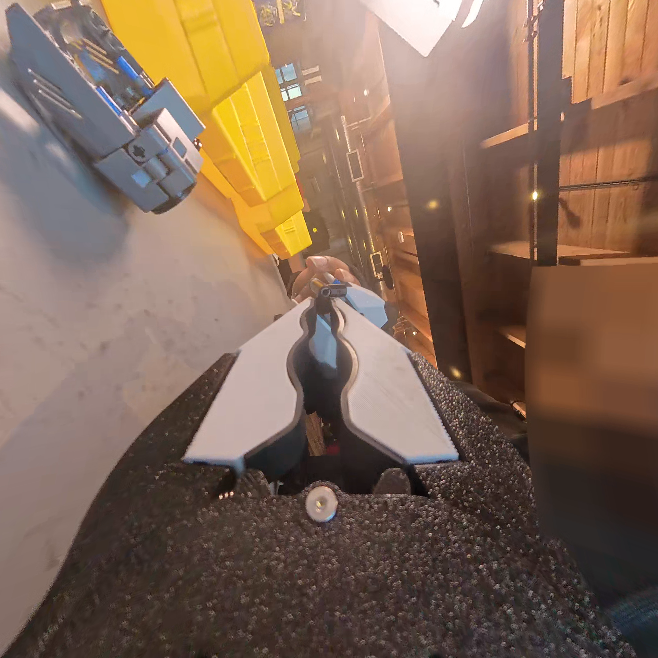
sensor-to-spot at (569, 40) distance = 226 cm
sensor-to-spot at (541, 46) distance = 210 cm
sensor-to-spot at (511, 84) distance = 274 cm
